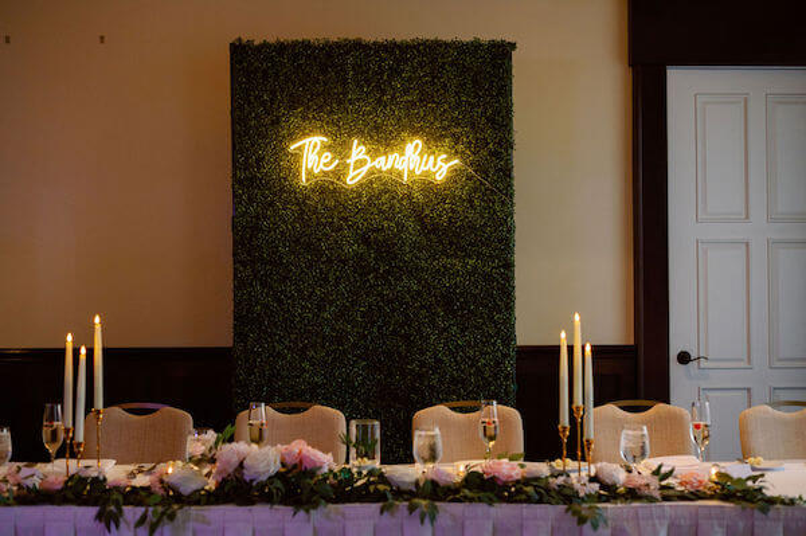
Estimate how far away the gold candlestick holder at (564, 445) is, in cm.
243.8
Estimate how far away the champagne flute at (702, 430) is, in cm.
295.3
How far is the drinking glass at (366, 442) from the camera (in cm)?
252.5
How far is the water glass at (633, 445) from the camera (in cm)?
248.4
